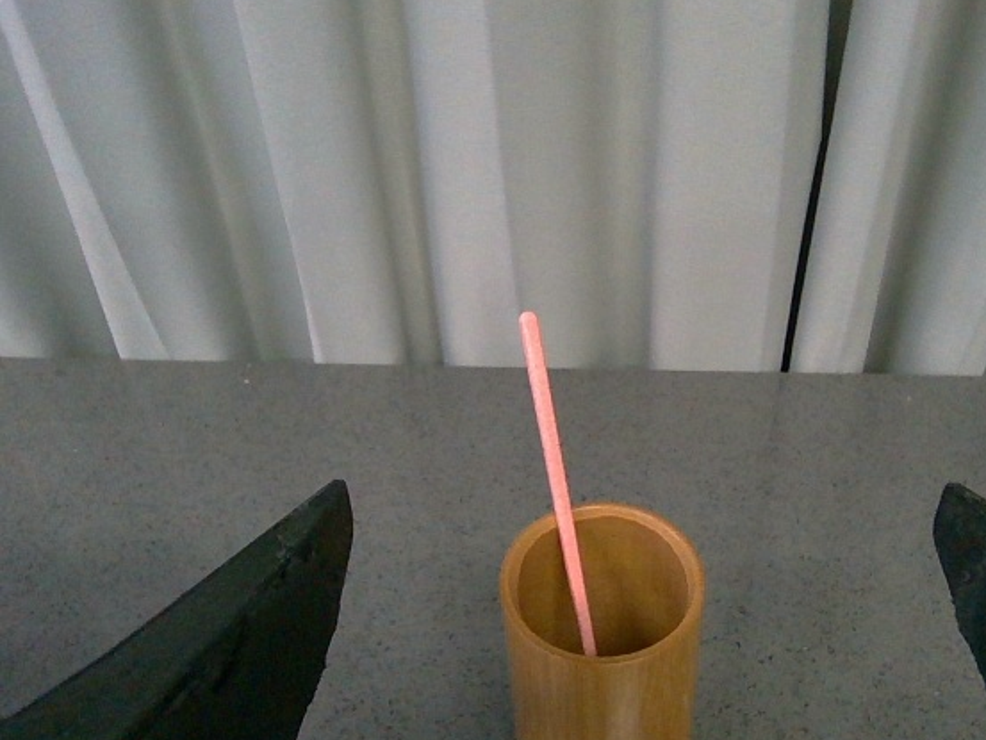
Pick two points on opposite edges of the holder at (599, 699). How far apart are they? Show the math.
Real span ~ 7.2 cm
Edge pixels: (507, 632), (699, 632)
Span in the image = 699 - 507 = 192 px
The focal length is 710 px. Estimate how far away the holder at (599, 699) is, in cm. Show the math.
Distance = focal length * real span / span in the image = 710 * 7.2 / 192 = 26.6 cm
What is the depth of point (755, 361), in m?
0.653
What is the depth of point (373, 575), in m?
0.452
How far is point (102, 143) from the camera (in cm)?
55.6
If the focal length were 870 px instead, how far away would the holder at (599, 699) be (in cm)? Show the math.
Distance = focal length * real span / span in the image = 870 * 7.2 / 192 = 32.6 cm
